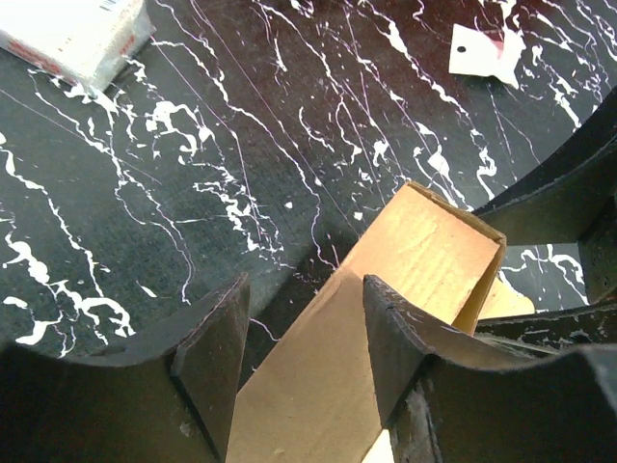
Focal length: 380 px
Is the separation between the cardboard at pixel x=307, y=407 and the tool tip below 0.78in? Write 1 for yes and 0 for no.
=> 0
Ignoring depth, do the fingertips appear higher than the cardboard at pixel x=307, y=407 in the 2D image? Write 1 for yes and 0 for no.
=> 1
